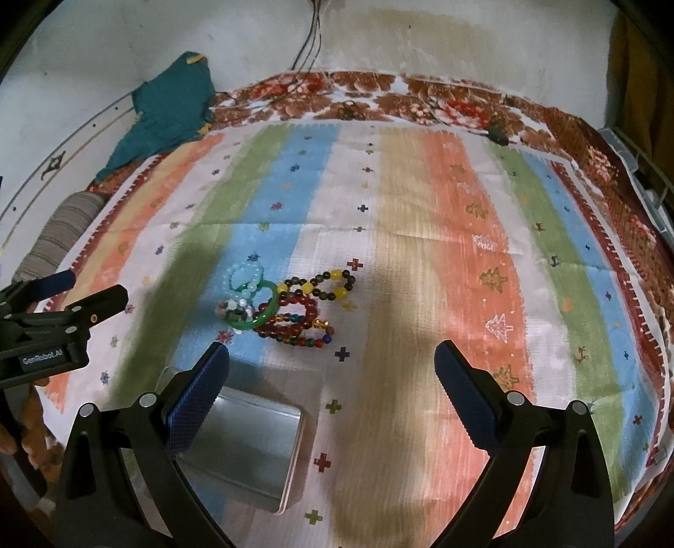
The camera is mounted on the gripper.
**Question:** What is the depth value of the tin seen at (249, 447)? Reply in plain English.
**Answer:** The tin seen at (249, 447) is at a depth of 20.3 cm.

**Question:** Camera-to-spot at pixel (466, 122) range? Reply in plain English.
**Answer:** The distance between the camera and the spot at pixel (466, 122) comes out to 58.2 cm.

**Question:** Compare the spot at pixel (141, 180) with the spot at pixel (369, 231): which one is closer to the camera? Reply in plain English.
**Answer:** In the comparison between the spot at pixel (141, 180) and the spot at pixel (369, 231), the closer to the camera is the spot at pixel (369, 231).

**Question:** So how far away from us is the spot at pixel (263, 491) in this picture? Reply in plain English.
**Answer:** The spot at pixel (263, 491) lies at roughly 17.4 cm from the camera.

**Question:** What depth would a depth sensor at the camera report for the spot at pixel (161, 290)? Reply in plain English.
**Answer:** The distance from the camera to the spot at pixel (161, 290) is 32.2 cm.

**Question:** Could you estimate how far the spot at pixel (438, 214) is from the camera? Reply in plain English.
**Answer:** The spot at pixel (438, 214) appears at a camera distance of 37.1 cm.

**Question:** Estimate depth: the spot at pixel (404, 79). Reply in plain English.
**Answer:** The range from the camera to the spot at pixel (404, 79) is 65.1 cm.

